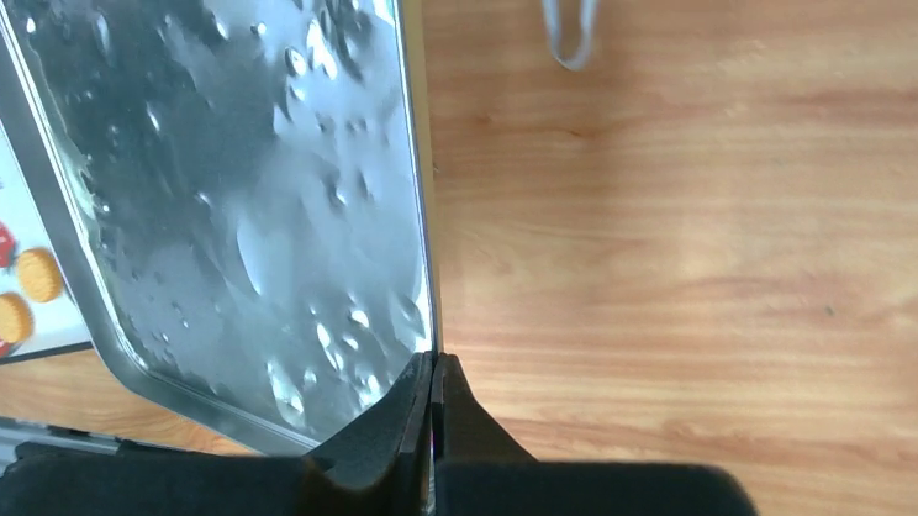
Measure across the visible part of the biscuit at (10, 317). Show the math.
True size ≈ 4.7 cm
Opposite edges: (2, 294), (18, 340)
Size in pixels = √((18 − 2)² + (340 − 294)²) = 49 px
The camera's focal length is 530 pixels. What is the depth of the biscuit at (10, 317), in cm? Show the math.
Depth = focal length × true size ÷ size in pixels = 530 × 4.7 ÷ 49 = 50.8 cm
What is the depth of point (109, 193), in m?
0.23
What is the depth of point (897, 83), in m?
0.24
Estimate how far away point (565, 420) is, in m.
0.34
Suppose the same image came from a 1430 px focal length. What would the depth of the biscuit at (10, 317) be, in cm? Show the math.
Depth = focal length × true size ÷ size in pixels = 1430 × 4.7 ÷ 49 = 137.2 cm
